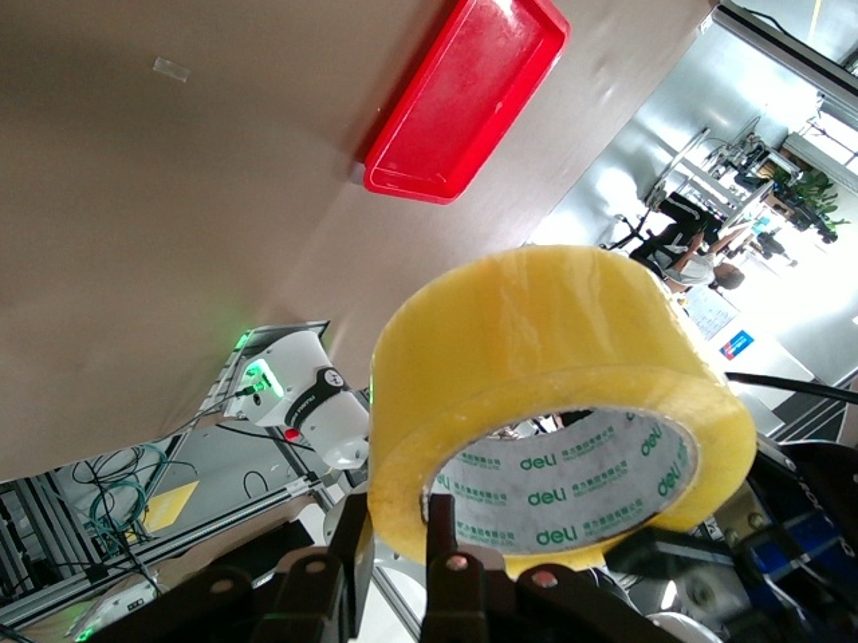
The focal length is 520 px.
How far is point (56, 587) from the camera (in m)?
1.193
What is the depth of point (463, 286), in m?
0.137
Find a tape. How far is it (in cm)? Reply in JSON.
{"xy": [534, 331], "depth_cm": 11.9}
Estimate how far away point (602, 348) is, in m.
0.114
